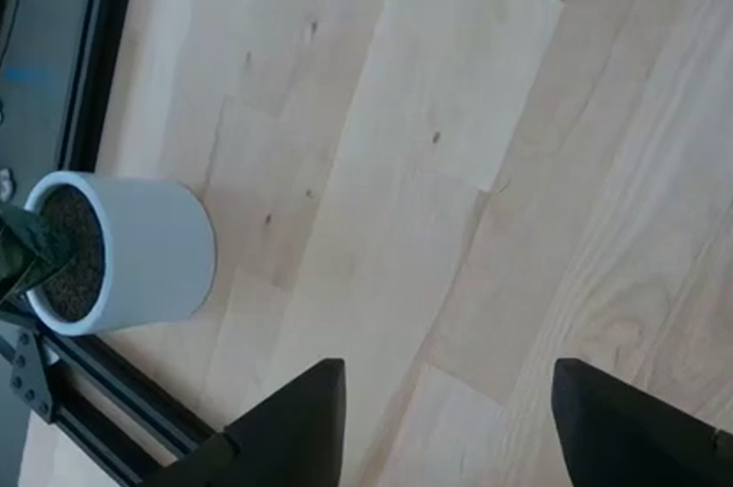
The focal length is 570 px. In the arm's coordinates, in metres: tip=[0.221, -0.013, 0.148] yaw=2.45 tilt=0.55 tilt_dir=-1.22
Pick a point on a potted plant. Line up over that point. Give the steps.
Potted plant: at (122, 254)
Spot straight below the gripper: (600, 306)
Gap right in the picture ≈ -0.241 m
Gap up in the picture ≈ 0.023 m
Picture right, in the arm's axes = (cos(yaw), sin(yaw)) = (cos(2.45), sin(2.45)) = (-0.770, 0.638)
Picture up, in the arm's axes = (-sin(yaw), cos(yaw)) = (-0.638, -0.770)
Move = gap right × picture right + gap up × picture up = -0.241 × (-0.770, 0.638) + 0.023 × (-0.638, -0.770) = (0.171, -0.171) m
New position = tip + move = (0.221, -0.013) + (0.171, -0.171) = (0.392, -0.184) m
Length of the move = √(0.171² + (-0.171)²) = 0.242 m
Lined up before the move (within 0.02 m)? 0.242 ≥ 0.02, so no
